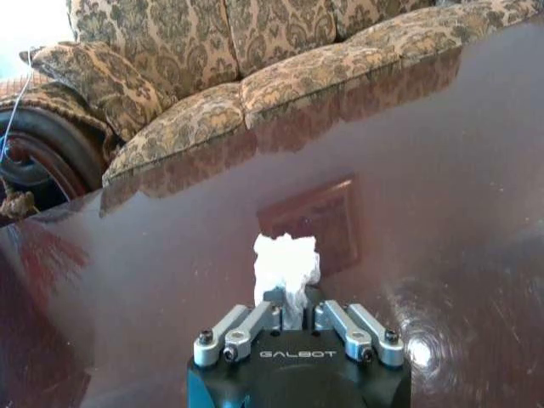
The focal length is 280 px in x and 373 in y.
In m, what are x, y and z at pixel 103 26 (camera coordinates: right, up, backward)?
(-0.819, 0.649, -1.307)

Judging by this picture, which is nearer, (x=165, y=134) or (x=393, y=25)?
(x=165, y=134)

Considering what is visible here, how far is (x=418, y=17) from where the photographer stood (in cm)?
119.1

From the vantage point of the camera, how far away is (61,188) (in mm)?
969

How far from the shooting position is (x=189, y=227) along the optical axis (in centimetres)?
36.2

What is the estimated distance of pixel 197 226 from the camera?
35.9 centimetres

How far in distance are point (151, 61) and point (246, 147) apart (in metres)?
1.088

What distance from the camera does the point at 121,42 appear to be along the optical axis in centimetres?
132.3

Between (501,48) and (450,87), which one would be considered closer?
(450,87)

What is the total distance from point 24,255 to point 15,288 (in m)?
0.095

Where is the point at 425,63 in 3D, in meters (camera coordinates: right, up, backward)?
(0.317, 0.230, -0.581)

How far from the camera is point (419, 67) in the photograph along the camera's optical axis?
0.569m

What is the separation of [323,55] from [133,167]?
2.551 ft

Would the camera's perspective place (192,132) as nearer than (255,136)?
No

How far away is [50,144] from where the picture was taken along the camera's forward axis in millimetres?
919

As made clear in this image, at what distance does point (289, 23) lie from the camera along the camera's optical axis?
1376 mm

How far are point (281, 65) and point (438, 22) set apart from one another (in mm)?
615

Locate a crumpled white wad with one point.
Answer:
[287, 264]
